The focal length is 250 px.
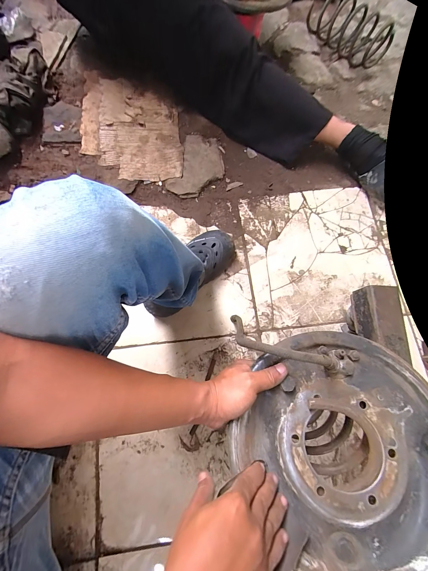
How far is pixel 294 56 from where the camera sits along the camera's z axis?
2.695ft

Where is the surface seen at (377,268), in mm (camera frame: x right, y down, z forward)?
(446, -48, 687)

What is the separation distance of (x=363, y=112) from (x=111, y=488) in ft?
4.119

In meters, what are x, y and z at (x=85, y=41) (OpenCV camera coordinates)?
(-0.436, -0.828, 0.814)

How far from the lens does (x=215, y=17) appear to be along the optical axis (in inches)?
23.05

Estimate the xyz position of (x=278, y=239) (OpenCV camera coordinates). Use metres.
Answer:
(0.183, -0.131, 0.699)

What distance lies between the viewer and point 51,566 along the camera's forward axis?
0.289 metres

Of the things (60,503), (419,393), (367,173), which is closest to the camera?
(419,393)

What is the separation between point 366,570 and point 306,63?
1.194m

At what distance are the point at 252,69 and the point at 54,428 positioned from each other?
0.853m

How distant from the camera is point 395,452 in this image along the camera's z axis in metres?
0.302

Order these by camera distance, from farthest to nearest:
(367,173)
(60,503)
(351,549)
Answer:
(367,173), (60,503), (351,549)

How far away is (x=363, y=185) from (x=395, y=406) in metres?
0.640

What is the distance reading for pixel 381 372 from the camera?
0.333 metres

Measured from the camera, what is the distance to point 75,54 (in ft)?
2.555

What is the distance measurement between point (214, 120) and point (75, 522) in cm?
109.6

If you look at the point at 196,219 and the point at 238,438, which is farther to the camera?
the point at 196,219

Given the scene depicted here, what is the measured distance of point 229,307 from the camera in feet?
2.112

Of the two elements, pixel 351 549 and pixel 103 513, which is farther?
pixel 103 513

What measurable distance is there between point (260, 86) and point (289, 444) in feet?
2.706

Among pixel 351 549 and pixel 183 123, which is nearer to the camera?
pixel 351 549

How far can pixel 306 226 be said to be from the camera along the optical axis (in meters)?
0.713

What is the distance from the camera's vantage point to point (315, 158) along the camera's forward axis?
76.0 cm
